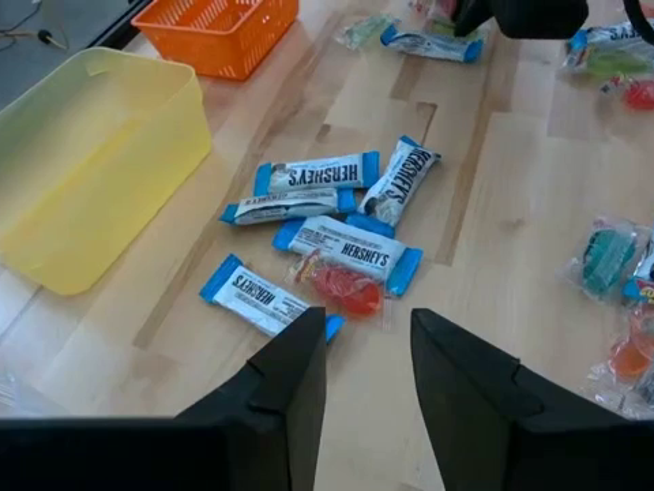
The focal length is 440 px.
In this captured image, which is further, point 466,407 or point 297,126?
point 297,126

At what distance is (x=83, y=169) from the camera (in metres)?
0.378

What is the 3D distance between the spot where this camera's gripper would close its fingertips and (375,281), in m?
0.161

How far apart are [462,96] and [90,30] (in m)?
2.620

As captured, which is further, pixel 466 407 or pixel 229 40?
pixel 229 40

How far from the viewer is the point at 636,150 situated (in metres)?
0.309

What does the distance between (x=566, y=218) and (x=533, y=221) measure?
0.068ft

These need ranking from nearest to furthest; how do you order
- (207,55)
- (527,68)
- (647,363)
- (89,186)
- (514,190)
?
(647,363) → (89,186) → (514,190) → (527,68) → (207,55)

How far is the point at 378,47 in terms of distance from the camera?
0.426 meters

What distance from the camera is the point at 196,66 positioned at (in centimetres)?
42.7

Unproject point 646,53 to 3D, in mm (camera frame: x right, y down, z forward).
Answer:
(259, -155, 354)

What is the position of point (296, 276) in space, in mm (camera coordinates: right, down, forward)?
(-20, 20, 284)

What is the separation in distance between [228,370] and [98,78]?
282 millimetres

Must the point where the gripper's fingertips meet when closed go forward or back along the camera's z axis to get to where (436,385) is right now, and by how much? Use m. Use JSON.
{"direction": "back", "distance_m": 0.024}

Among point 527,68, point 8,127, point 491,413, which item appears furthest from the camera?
point 527,68

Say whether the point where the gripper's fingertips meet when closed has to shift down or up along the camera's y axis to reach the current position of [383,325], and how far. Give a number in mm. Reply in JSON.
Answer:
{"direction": "down", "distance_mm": 27}

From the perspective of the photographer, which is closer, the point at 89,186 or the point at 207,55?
the point at 89,186

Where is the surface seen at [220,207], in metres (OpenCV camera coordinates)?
(-0.080, -0.028, 0.331)

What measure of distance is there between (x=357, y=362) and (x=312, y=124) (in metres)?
0.210

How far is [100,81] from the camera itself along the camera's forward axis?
0.378m

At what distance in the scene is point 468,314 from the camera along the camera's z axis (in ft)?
0.838

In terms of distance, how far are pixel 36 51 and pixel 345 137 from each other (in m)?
2.667

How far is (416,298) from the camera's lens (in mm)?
266

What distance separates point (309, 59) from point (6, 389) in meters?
0.362

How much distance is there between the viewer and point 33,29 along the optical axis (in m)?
2.453

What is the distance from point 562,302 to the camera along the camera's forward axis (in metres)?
0.252

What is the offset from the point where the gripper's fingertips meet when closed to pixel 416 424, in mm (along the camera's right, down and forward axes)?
(35, 72, 115)
